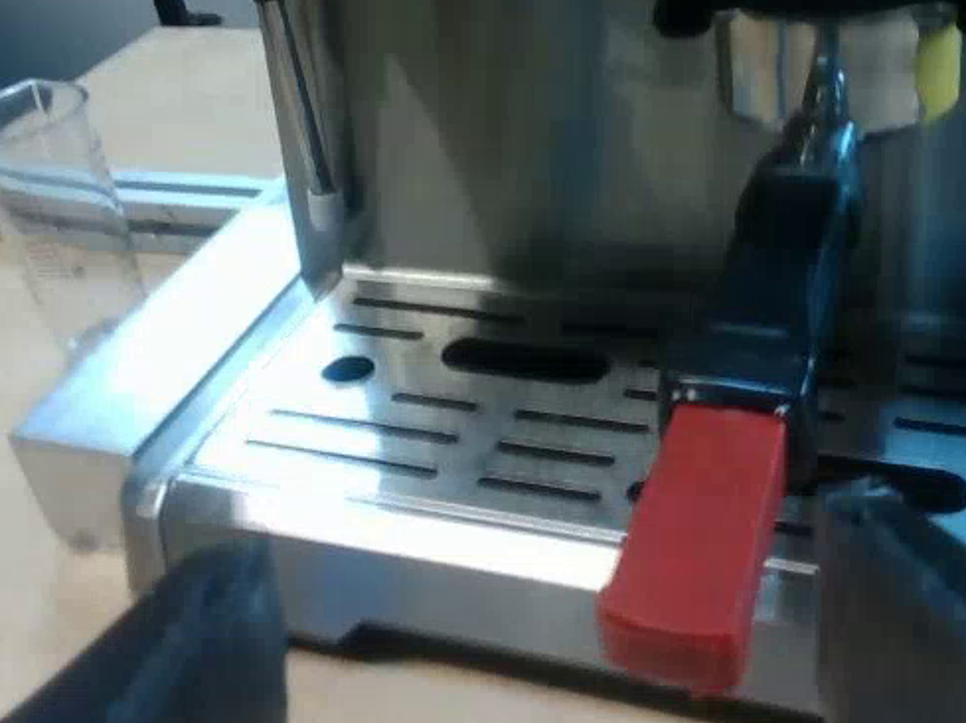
In reality, the handle at [680, 597] is 2.1 cm wide.
The slotted steel drip tray at [459, 403] appears at a camera distance of 37.7 cm.
